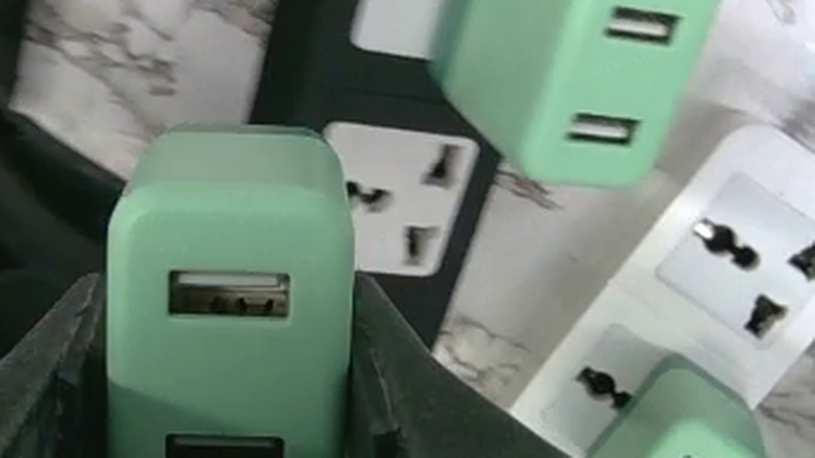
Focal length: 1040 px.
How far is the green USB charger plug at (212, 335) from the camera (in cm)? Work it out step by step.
Actual span ≈ 2.6 cm
Edge pixels: (106, 335), (348, 335)
Span in pixels = 348 - 106 = 242 px
Depth = focal length · actual span / span in pixels = 1040 · 2.6 / 242 = 11.2 cm
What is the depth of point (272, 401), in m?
0.110
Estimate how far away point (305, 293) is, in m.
0.109
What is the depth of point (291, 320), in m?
0.109
